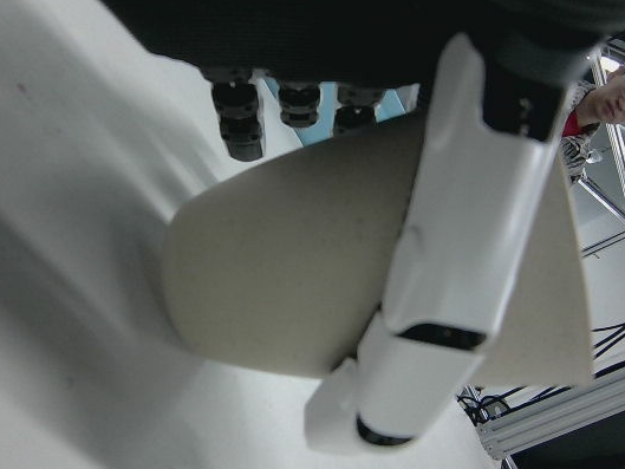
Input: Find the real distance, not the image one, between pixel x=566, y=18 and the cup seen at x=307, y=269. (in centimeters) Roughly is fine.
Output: Around 7 cm, point to point.
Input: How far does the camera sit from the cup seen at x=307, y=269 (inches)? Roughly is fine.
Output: Estimated at 5 in.
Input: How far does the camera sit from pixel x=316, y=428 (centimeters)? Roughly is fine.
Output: Estimated at 12 cm.
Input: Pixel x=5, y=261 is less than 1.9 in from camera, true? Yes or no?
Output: No
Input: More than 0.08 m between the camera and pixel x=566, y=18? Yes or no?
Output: No
